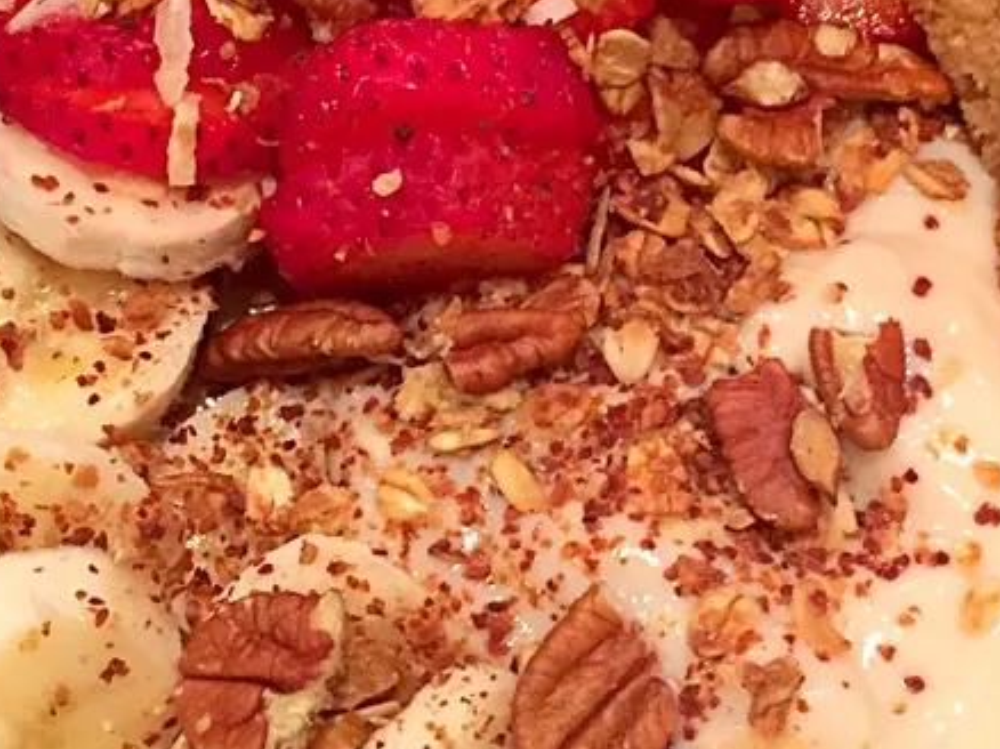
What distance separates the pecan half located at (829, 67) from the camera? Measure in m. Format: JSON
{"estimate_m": 0.311}
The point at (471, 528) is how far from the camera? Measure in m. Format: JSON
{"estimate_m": 0.300}
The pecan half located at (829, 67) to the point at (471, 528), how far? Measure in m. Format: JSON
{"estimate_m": 0.060}
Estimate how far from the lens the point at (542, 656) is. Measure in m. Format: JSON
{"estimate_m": 0.290}
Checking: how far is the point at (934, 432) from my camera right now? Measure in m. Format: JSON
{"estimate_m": 0.299}
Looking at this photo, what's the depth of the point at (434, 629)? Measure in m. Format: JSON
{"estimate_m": 0.298}
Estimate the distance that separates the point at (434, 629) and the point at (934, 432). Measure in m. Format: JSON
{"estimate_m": 0.053}
